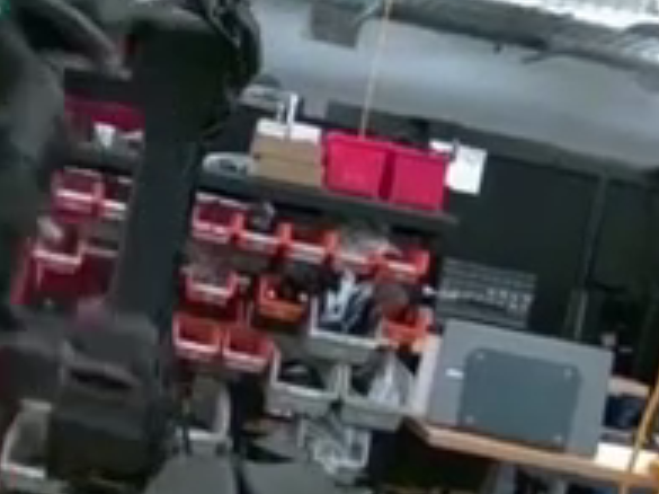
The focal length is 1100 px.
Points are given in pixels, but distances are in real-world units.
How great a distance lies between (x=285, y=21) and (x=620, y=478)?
2.993 metres

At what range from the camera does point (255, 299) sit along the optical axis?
7.565ft

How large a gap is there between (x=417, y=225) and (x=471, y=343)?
27.2cm

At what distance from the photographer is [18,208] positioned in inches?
17.07

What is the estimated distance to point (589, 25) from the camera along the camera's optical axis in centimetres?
491.1

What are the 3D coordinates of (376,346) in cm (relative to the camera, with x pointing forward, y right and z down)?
(232.3, 8.7, 20.9)

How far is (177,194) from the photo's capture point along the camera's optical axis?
0.728 metres

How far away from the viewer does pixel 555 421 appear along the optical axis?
236.1 cm

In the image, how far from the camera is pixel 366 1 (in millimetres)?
4866

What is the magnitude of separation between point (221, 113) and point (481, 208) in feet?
11.297

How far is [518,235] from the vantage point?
412.9 cm

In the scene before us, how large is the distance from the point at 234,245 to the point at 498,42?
2.940m

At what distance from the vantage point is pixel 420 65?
4908mm

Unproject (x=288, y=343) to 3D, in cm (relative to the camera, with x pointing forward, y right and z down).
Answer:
(226.8, -9.1, 19.9)

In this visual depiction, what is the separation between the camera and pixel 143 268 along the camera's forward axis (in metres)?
0.724

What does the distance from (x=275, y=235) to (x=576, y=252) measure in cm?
205.1

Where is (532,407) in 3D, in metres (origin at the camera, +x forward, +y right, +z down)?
(2.358, 0.404, 0.334)
